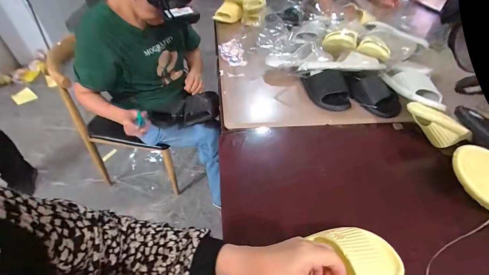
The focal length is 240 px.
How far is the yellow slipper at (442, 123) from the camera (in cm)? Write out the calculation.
Edge pixels: (410, 102), (468, 140)
True size across the view ≈ 17.7 cm
Size in the image = √((468 − 410)² + (140 − 102)²) = 69 px
Depth = focal length × true size / size in the image = 240 × 17.7 / 69 = 61.6 cm
